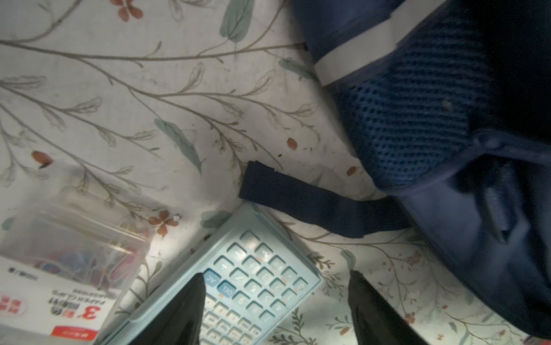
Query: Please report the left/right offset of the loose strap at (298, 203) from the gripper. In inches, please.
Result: 0.6 in to the right
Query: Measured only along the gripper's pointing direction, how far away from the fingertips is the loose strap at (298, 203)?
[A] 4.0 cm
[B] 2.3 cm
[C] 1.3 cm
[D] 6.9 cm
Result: A
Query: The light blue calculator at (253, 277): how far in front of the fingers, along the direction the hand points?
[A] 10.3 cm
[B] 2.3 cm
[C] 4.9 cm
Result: B
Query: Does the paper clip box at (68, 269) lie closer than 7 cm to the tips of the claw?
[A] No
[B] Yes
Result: A
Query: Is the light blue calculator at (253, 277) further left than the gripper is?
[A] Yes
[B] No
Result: A
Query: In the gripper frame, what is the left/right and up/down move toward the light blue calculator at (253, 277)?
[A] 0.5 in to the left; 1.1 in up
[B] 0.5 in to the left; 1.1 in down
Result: B
